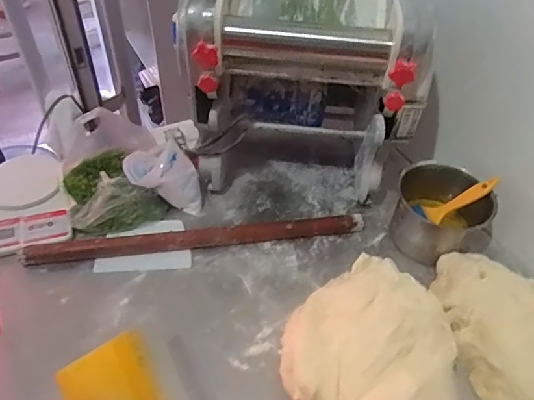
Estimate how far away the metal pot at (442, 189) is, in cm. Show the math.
Edge pixels: (393, 212), (496, 212)
Physical size: about 17.6 cm
Apparent size = 496 - 393 = 103 px
Focal length: about 450 px
Depth = focal length * physical size / apparent size = 450 * 17.6 / 103 = 76.9 cm
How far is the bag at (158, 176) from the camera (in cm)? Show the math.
Edge pixels: (122, 161), (202, 205)
Physical size: about 16.0 cm
Apparent size = sqrt((202 - 122)^2 + (205 - 161)^2) = 91 px
Depth = focal length * physical size / apparent size = 450 * 16.0 / 91 = 79.1 cm
